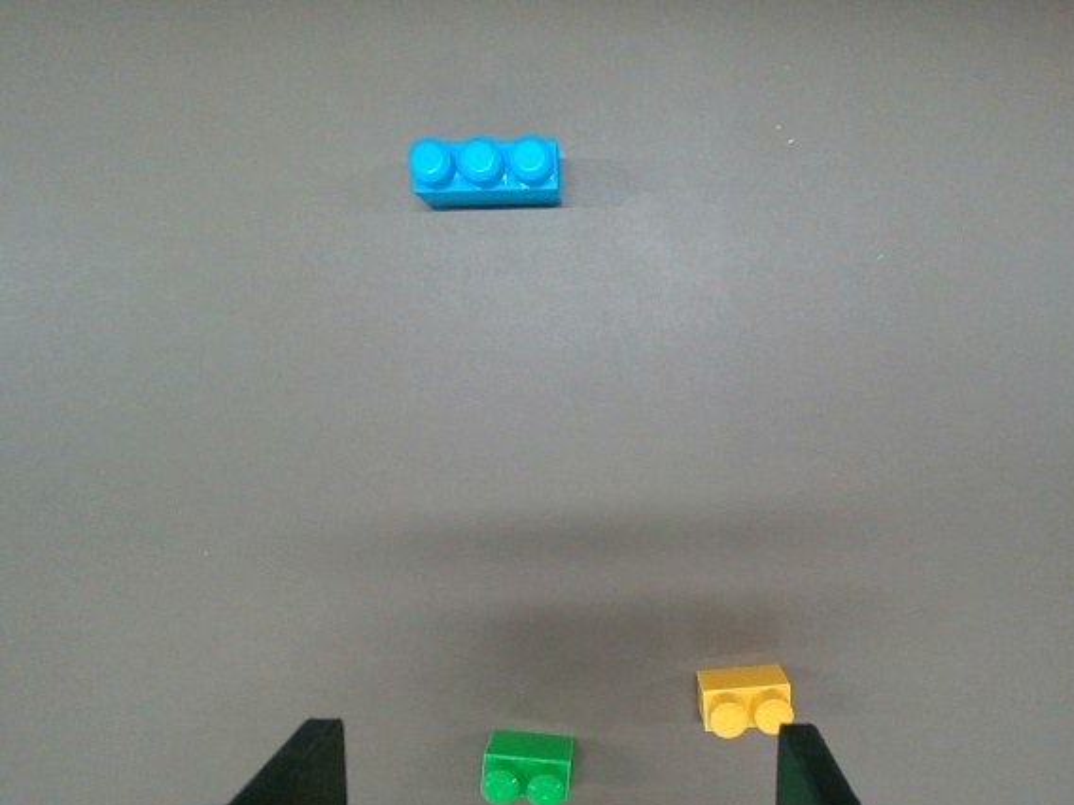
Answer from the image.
Taking the yellow block @ <742, 702> as the fixed target, in which direction, right or left, must the green brick @ <528, 770> travel within the frame?
right
Is the yellow block @ <742, 702> too wide to be grasped by fingers that can open only to 100 millimetres?
No.
Does the green brick @ <528, 770> come in narrower than 35 millimetres?
No.
